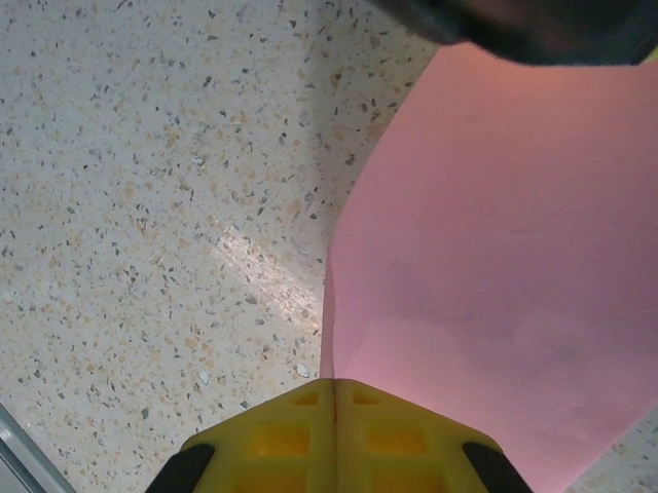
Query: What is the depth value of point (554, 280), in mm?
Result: 95 millimeters
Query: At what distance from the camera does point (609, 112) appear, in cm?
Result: 8.7 centimeters
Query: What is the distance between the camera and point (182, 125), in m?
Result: 0.144 meters
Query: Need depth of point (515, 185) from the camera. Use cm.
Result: 9.5 centimeters
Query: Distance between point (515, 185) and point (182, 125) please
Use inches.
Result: 4.4 inches
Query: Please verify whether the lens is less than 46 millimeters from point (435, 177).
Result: No
